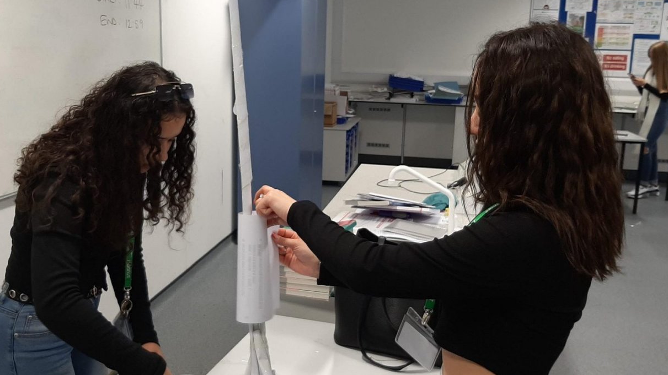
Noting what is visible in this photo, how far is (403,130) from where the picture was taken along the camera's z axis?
7.38m

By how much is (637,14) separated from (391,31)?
9.14 ft

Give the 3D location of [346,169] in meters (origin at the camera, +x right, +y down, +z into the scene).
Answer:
(0.13, -0.18, 6.42)

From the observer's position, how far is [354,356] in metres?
1.55

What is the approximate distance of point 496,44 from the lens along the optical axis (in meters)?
0.96

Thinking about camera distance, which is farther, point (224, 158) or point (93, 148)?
point (224, 158)

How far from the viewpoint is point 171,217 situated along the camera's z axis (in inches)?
60.9

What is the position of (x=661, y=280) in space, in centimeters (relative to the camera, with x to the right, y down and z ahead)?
(210, 59, 401)

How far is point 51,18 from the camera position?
7.46 feet

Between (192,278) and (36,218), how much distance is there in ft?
8.68

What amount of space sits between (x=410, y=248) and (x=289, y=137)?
11.4ft

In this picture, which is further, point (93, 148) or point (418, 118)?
point (418, 118)

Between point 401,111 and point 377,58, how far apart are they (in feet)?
2.52

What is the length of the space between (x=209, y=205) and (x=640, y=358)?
2.57 meters

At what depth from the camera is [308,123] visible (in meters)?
4.54

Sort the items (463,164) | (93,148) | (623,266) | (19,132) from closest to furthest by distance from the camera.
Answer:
(93,148) → (19,132) → (463,164) → (623,266)

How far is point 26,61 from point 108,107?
3.74 ft

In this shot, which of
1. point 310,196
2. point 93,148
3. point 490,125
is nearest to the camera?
point 490,125

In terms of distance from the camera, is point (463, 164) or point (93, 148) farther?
point (463, 164)

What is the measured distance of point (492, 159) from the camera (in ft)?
3.15

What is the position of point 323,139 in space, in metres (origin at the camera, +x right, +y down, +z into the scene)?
(-0.10, -0.44, 5.60)

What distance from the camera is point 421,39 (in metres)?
7.44

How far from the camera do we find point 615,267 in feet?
3.32
